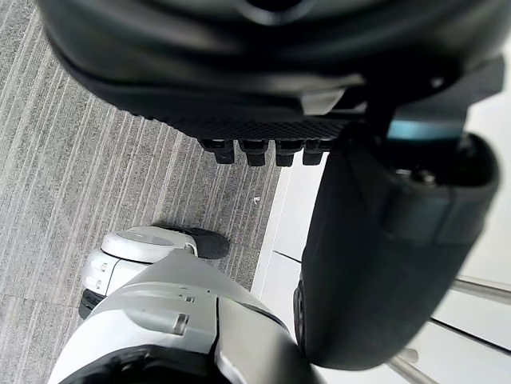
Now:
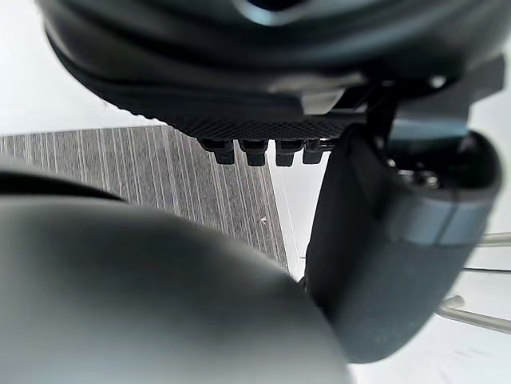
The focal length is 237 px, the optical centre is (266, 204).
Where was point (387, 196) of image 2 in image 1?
on the gripper
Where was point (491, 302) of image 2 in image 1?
[452, 371]
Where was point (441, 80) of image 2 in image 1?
moved
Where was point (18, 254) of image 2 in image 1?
out of view
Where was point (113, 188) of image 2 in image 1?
hidden
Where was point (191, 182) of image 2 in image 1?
hidden
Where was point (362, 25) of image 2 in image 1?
on the gripper
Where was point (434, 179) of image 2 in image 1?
on the gripper
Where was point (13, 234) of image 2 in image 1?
out of view
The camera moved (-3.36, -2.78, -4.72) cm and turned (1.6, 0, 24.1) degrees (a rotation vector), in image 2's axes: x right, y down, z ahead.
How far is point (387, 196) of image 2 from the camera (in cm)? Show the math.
Match in image 1: it moves with the camera, so can't triangulate
Depth by eye ≈ 4.1 cm
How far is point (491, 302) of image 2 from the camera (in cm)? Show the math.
Match in image 1: (452, 371)
Lens distortion: small
Corrected for the turn = (452, 371) rotated by (-1.6, 0, -24.1) degrees = (509, 288)
Disparity in x = 509 - 491 = 18 px
Pixels from centre = 509 - 266 = 243 px
Depth = (focal length × move right - pixels from centre × move ahead) / disparity = (237 × (-3.36) - 243 × (-4.72)) / 18 = (-796.32 - (-1146.96)) / 18 = 350.64 / 18 = 19.5 cm
